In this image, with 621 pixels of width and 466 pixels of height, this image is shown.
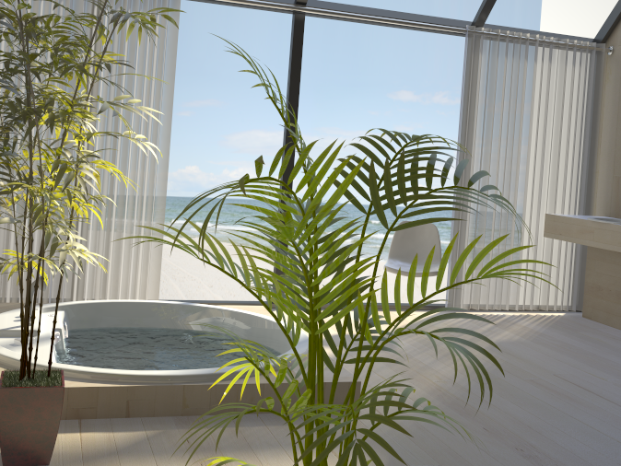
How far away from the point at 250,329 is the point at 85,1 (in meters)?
2.28

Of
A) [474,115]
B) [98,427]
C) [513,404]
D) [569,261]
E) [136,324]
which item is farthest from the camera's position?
[569,261]

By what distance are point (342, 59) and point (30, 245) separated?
13.8 meters

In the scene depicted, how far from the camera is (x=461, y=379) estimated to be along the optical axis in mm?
4188

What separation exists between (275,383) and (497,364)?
47 cm

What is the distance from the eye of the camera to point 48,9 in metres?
4.91

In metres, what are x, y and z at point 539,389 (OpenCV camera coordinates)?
(1.14, 0.77, 4.12)

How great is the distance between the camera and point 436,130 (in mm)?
16177

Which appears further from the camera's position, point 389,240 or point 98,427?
point 389,240

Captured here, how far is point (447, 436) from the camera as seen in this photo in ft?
10.9

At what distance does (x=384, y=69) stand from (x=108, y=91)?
37.9 ft

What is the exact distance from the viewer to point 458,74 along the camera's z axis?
52.8ft

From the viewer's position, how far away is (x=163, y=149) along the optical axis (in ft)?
17.2

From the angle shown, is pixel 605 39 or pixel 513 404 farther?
pixel 605 39

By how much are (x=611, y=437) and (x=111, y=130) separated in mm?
3386

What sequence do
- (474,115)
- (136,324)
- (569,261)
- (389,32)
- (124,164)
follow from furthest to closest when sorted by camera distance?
(389,32) → (569,261) → (474,115) → (124,164) → (136,324)

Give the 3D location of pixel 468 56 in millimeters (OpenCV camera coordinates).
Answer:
(1149, -1280, 5825)

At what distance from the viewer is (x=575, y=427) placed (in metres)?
3.55

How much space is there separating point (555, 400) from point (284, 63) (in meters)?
12.7

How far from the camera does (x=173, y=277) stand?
52.0 ft

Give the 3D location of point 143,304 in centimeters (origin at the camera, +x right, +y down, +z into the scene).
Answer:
(-96, 41, 478)

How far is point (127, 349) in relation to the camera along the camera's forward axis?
4234 millimetres

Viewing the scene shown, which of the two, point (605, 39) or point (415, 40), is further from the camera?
point (415, 40)
